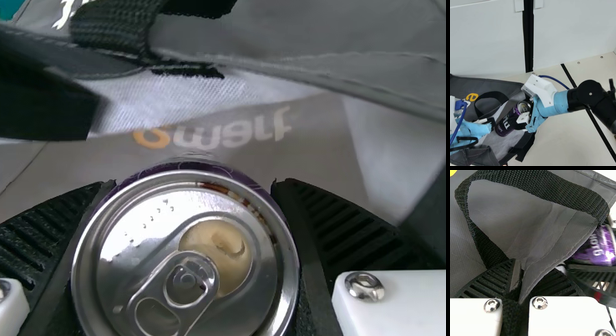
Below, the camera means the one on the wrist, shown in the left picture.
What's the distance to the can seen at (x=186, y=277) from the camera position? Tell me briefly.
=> The can seen at (x=186, y=277) sits about 7.9 cm away.
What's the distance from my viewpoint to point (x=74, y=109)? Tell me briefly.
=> Estimated at 13.7 cm.
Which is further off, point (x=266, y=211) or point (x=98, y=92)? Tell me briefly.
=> I think point (x=98, y=92).
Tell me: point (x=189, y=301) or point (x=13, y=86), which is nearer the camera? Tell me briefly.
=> Point (x=189, y=301) is the nearer one.
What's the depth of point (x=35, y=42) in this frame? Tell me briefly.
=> It's 12.9 cm away.
